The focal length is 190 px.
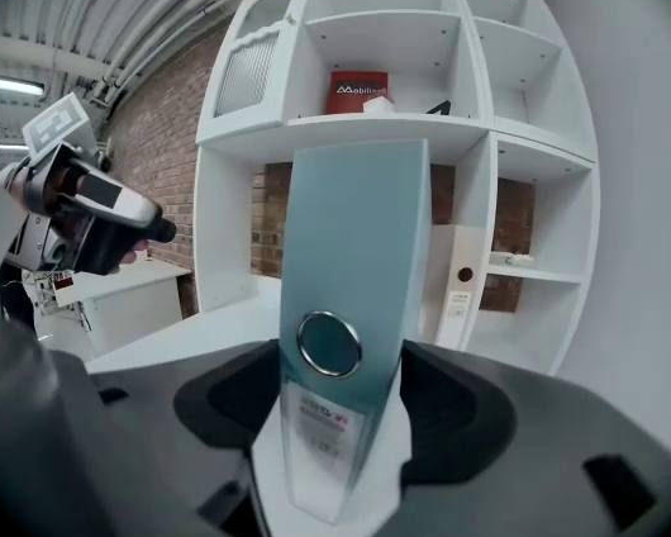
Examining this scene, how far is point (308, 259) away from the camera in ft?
0.251

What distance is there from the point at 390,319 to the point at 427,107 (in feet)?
2.219

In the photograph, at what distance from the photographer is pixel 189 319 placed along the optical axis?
0.494 meters

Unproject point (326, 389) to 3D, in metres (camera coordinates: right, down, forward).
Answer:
(-0.005, 0.056, 0.082)

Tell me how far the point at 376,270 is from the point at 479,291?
1.122ft

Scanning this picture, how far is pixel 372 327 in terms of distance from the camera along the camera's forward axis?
6.9cm

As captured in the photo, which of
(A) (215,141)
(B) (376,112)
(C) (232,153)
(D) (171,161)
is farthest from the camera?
(D) (171,161)

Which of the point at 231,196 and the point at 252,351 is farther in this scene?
the point at 231,196

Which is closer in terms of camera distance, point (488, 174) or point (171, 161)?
point (488, 174)

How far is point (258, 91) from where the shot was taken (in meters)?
0.322

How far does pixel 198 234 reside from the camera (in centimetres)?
48.0

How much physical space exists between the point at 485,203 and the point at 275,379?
39.5cm

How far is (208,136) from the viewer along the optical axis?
383mm

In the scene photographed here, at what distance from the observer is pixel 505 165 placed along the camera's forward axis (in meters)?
0.320

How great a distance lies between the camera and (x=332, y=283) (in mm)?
74

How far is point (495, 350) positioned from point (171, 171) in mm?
1765

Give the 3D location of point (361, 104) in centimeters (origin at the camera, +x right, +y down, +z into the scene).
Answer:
(7.2, -45.9, 42.2)

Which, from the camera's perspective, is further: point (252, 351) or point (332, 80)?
point (332, 80)

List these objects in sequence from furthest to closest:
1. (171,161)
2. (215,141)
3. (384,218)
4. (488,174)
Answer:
(171,161), (215,141), (488,174), (384,218)

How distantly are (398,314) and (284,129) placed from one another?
45.4cm

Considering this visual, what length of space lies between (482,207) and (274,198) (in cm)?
69.8

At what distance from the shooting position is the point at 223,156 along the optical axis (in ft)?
1.614

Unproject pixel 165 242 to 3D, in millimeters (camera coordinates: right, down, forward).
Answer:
(-192, -25, 173)
